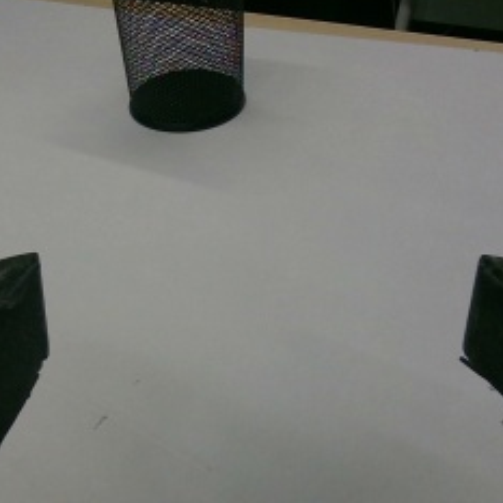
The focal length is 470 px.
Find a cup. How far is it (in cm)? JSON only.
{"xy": [180, 20], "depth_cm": 26.2}
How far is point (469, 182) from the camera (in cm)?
25.5
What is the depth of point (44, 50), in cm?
42.8
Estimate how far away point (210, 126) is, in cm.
31.3
